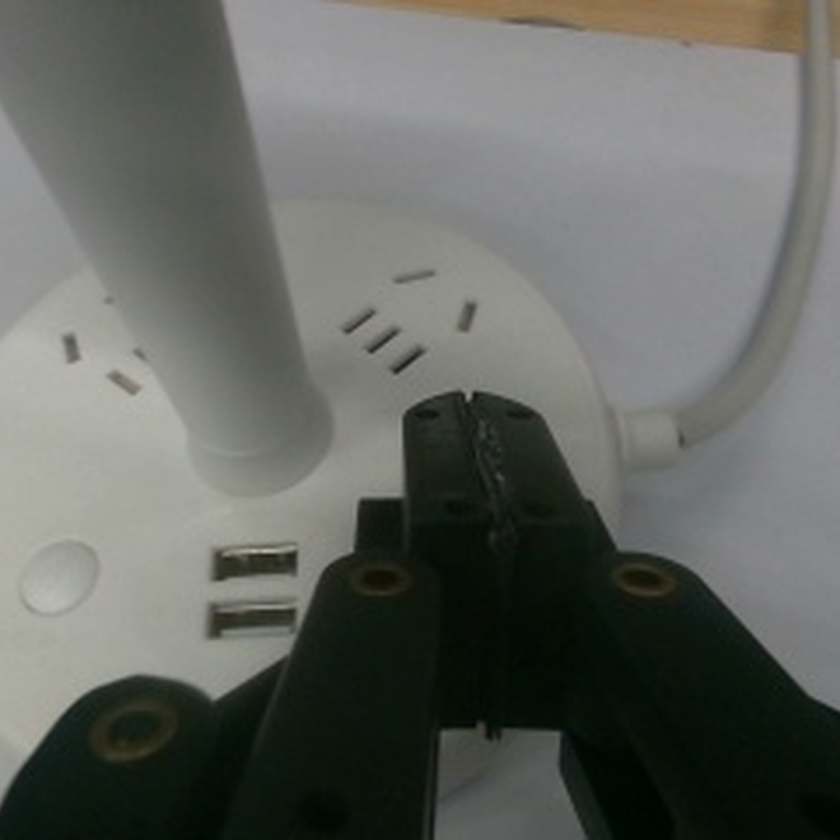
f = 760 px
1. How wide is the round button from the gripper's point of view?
roughly 1.2 centimeters
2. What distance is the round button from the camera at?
roughly 11.7 centimeters
